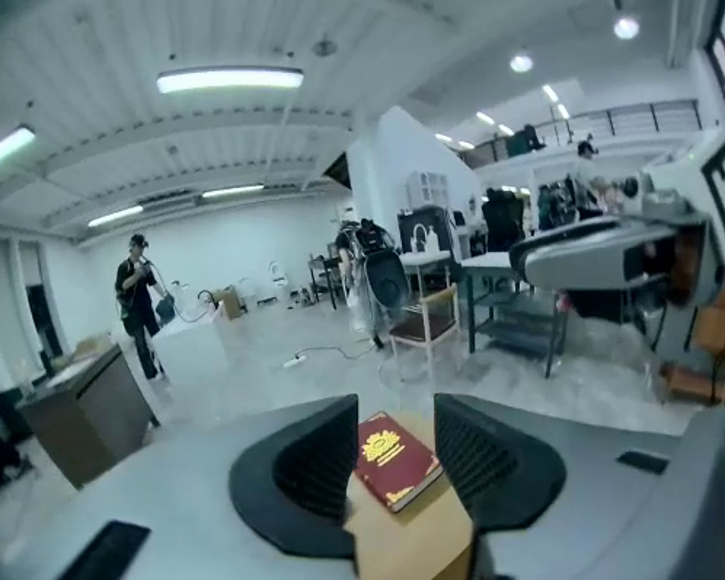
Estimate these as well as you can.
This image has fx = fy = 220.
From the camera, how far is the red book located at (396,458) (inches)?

The depth is 18.9 in.

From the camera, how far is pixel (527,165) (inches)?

The depth is 191.6 in.

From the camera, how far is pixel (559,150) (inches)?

The depth is 154.3 in.

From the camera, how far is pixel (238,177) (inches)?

The depth is 142.8 in.

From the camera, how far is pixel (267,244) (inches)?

The depth is 204.6 in.

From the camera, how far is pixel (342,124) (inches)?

The depth is 105.3 in.

